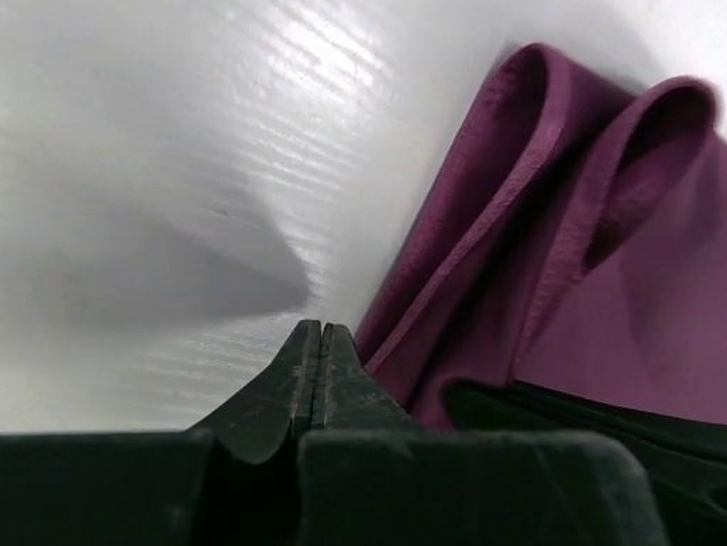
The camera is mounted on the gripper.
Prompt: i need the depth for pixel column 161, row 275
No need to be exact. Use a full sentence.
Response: The distance from the camera to pixel column 161, row 275 is 14 cm.

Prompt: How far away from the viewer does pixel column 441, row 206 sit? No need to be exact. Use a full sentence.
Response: Seen from the camera, pixel column 441, row 206 lies at a depth of 15 cm.

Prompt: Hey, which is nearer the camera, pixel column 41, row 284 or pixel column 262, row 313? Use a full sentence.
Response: From the camera's viewpoint, the closer of pixel column 41, row 284 and pixel column 262, row 313 is pixel column 41, row 284.

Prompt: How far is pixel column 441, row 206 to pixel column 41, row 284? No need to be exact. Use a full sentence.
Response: The distance of pixel column 441, row 206 from pixel column 41, row 284 is about 10 cm.

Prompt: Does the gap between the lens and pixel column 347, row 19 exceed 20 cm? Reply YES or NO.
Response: NO.

